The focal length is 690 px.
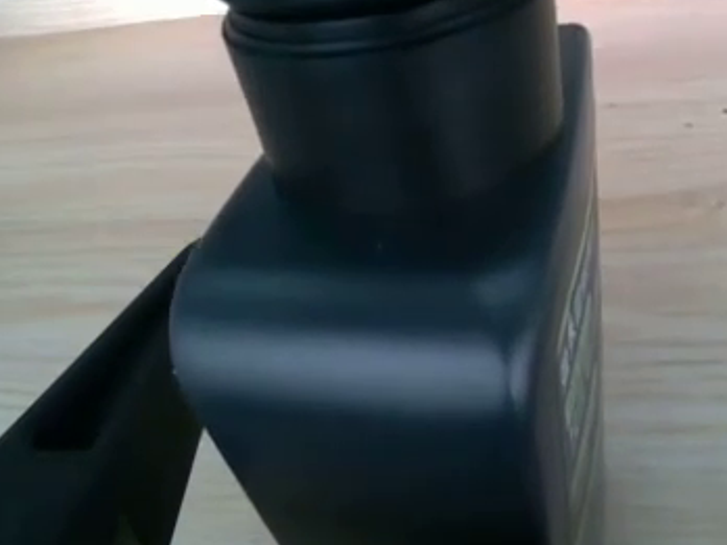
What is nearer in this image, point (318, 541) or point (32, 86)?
point (318, 541)

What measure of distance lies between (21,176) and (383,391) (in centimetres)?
32.8

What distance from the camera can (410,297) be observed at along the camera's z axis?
0.199ft

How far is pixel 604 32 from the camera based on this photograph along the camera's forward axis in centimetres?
30.6

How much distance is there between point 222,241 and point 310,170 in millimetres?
12

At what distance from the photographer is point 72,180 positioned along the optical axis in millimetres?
327

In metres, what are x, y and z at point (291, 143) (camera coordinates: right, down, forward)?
(-0.007, -0.013, 0.071)

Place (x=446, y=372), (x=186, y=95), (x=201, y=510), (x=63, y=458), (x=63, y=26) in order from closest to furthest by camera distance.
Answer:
(x=446, y=372) → (x=63, y=458) → (x=201, y=510) → (x=186, y=95) → (x=63, y=26)

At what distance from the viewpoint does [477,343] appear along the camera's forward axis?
0.188 ft

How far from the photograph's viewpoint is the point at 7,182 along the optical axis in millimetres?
341

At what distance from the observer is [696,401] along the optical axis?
0.520ft

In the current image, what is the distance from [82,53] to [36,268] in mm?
226

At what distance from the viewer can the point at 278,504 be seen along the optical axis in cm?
7.7

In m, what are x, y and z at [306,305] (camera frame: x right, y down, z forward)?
(-0.005, 0.003, 0.064)

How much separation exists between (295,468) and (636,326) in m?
0.136

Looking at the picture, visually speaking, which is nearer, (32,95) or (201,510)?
(201,510)

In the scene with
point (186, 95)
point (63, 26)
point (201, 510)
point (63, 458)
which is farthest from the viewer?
point (63, 26)

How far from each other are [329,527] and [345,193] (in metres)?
0.037

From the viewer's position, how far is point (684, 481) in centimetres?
14.5

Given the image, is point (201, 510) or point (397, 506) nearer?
point (397, 506)

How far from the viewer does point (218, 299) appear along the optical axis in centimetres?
6.8

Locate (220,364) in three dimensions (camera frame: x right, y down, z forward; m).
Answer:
(-0.013, 0.009, 0.067)
